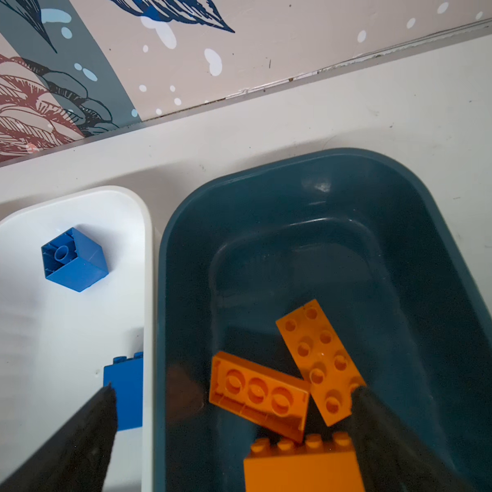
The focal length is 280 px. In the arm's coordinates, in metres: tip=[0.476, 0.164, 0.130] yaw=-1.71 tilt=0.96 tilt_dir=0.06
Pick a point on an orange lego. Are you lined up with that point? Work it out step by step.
Orange lego: pixel (264, 395)
Going straight down, the gripper lands at: (271, 394)
Error right in the picture ≈ -0.004 m
Error up in the picture ≈ -0.001 m
Picture right, in the arm's axes = (cos(yaw), sin(yaw)) = (cos(-1.71), sin(-1.71)) = (-0.139, -0.990)
Picture up, in the arm's axes = (-sin(yaw), cos(yaw)) = (0.990, -0.139)
Move = error right * picture right + error up * picture up = -0.004 * (-0.139, -0.990) + (-0.001) * (0.990, -0.139) = (0.000, 0.004) m
New position = tip + move = (0.476, 0.164) + (0.000, 0.004) = (0.476, 0.168) m
Distance to move = sqrt(0.000^2 + 0.004^2) = 0.004 m
Lined up (within 0.02 m)? 0.004 < 0.02, so yes
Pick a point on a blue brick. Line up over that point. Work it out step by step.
Blue brick: pixel (124, 373)
Going straight down, the gripper lands at: (271, 394)
Error right in the picture ≈ -0.096 m
Error up in the picture ≈ 0.012 m
Picture right, in the arm's axes = (cos(yaw), sin(yaw)) = (cos(-1.71), sin(-1.71)) = (-0.139, -0.990)
Picture up, in the arm's axes = (-sin(yaw), cos(yaw)) = (0.990, -0.139)
Move = error right * picture right + error up * picture up = -0.096 * (-0.139, -0.990) + 0.012 * (0.990, -0.139) = (0.025, 0.093) m
New position = tip + move = (0.476, 0.164) + (0.025, 0.093) = (0.501, 0.257) m
Distance to move = sqrt(0.025^2 + 0.093^2) = 0.096 m
Lined up already (within 0.02 m)? 0.096 >= 0.02, so no
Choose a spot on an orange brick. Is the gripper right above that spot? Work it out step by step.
Orange brick: pixel (315, 467)
Going straight down, the gripper lands at: (271, 394)
Error right in the picture ≈ 0.024 m
Error up in the picture ≈ -0.032 m
Picture right, in the arm's axes = (cos(yaw), sin(yaw)) = (cos(-1.71), sin(-1.71)) = (-0.139, -0.990)
Picture up, in the arm's axes = (-sin(yaw), cos(yaw)) = (0.990, -0.139)
Move = error right * picture right + error up * picture up = 0.024 * (-0.139, -0.990) + (-0.032) * (0.990, -0.139) = (-0.035, -0.019) m
New position = tip + move = (0.476, 0.164) + (-0.035, -0.019) = (0.441, 0.145) m
Distance to move = sqrt((-0.035)^2 + (-0.019)^2) = 0.040 m
Lined up (within 0.02 m)? 0.040 >= 0.02, so no
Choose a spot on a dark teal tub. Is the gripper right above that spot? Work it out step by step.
Dark teal tub: pixel (324, 226)
Going straight down, the gripper lands at: (271, 394)
Error right in the picture ≈ 0.049 m
Error up in the picture ≈ 0.112 m
Picture right, in the arm's axes = (cos(yaw), sin(yaw)) = (cos(-1.71), sin(-1.71)) = (-0.139, -0.990)
Picture up, in the arm's axes = (-sin(yaw), cos(yaw)) = (0.990, -0.139)
Move = error right * picture right + error up * picture up = 0.049 * (-0.139, -0.990) + 0.112 * (0.990, -0.139) = (0.104, -0.064) m
New position = tip + move = (0.476, 0.164) + (0.104, -0.064) = (0.580, 0.100) m
Distance to move = sqrt(0.104^2 + (-0.064)^2) = 0.122 m
Lined up (within 0.02 m)? 0.122 >= 0.02, so no
